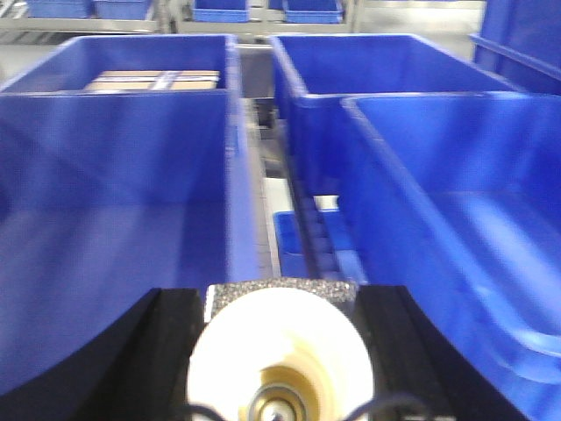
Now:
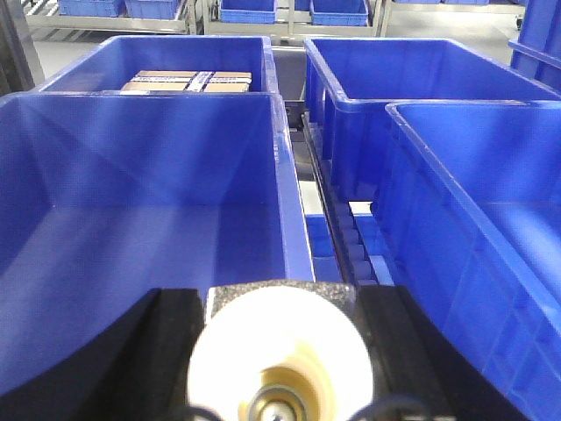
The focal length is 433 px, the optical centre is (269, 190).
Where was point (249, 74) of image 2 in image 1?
[217, 73]
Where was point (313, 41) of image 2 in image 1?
[279, 38]
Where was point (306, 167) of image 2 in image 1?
[276, 163]
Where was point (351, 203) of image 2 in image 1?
[316, 198]
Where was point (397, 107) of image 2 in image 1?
[355, 101]
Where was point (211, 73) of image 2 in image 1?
[178, 72]
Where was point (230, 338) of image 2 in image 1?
moved
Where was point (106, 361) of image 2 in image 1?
on the gripper
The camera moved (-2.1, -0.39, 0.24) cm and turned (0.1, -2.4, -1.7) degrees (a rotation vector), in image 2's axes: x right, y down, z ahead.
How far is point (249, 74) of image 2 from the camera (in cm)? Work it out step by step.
Match in image 1: (217, 73)
Lens distortion: small
Without the rotation = (217, 73) rotated by (-0.1, 2.4, 1.7) degrees = (239, 73)
Shift in x = 239 − 249 = -10 px
Pixels from centre = 239 − 269 = -30 px
Depth = (focal length × move right − pixels from centre × move ahead) ÷ shift = (433 × (-2.1) − (-30) × 0.24) ÷ (-10) = (-909.3 − (-7.2)) ÷ (-10) = -902.1 ÷ (-10) = 90.2 cm
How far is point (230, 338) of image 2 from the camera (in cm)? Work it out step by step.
Match in image 1: it moved, so can't triangulate
Depth by eye ≈ 9.7 cm
